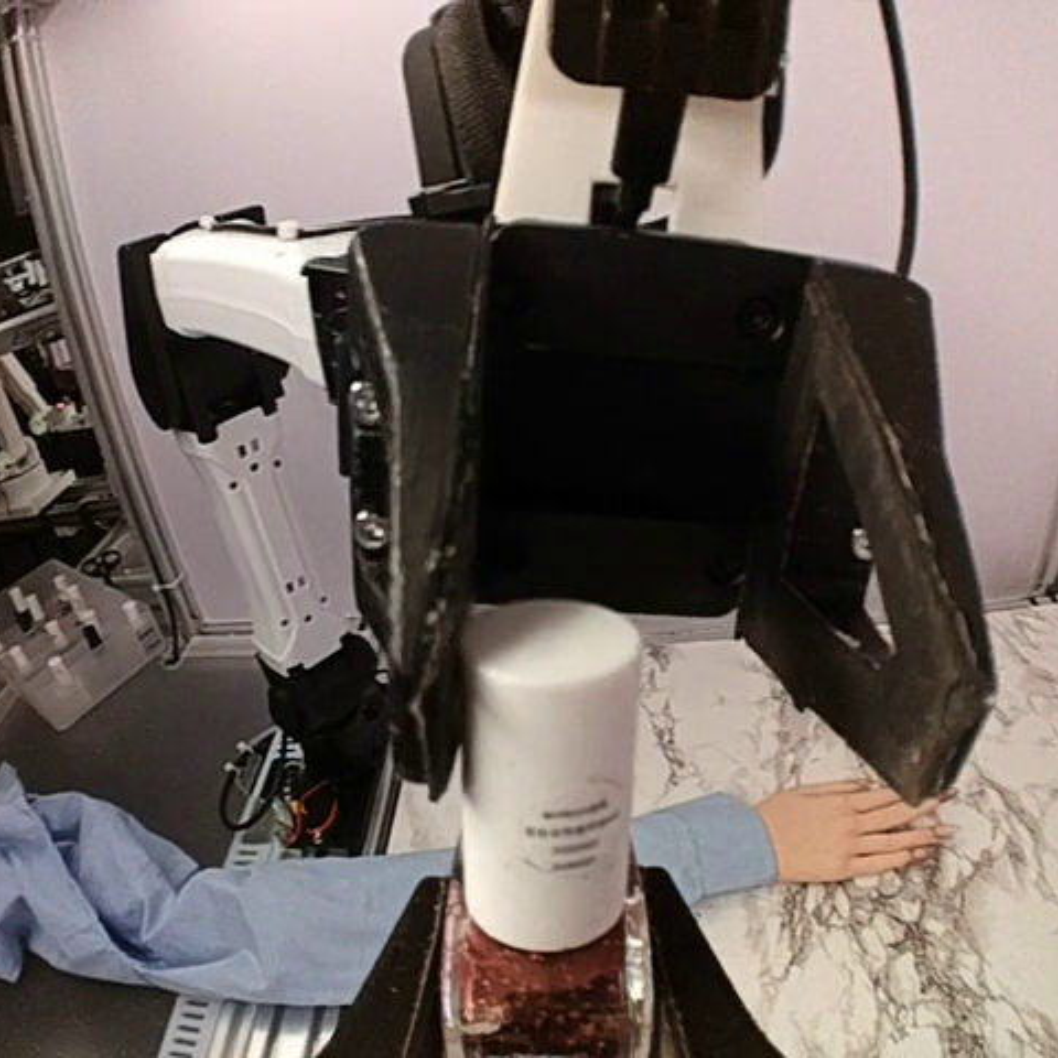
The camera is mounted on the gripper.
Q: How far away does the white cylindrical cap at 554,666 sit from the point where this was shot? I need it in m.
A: 0.069 m
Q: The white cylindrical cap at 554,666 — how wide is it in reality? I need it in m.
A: 0.016 m
